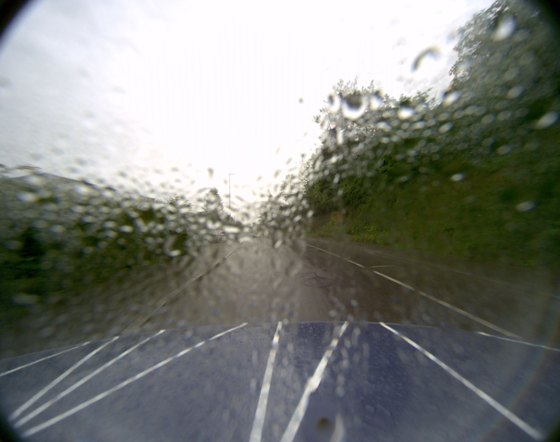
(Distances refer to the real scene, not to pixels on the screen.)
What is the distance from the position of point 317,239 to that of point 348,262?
12.0 metres

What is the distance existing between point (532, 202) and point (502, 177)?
6.00 ft

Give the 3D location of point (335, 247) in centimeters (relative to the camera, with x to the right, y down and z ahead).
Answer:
(385, 168, 1388)

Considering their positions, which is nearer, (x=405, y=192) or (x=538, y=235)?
(x=538, y=235)

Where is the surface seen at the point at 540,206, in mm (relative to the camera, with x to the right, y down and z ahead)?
(7067, -467, 5367)

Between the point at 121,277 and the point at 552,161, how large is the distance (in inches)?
486

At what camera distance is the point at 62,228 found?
4016 millimetres

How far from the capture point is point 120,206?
629 cm

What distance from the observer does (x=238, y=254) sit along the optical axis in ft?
36.6

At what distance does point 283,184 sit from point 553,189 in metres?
48.6

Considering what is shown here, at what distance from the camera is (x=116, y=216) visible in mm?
5292

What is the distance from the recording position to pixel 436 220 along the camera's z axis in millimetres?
8854

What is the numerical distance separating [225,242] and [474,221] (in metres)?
17.9

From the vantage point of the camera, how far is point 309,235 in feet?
85.5

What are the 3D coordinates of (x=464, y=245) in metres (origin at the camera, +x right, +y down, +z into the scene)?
(5.97, 0.74, 6.41)

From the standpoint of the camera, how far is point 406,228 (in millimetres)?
9640

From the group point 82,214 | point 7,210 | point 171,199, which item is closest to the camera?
point 7,210

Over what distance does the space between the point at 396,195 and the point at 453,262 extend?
5.91 meters

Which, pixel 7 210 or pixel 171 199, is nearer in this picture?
pixel 7 210

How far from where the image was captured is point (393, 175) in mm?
12010

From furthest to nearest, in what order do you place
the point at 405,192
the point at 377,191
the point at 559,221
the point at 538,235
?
1. the point at 377,191
2. the point at 405,192
3. the point at 538,235
4. the point at 559,221

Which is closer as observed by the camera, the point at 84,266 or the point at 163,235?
the point at 84,266

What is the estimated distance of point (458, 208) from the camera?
7179 mm
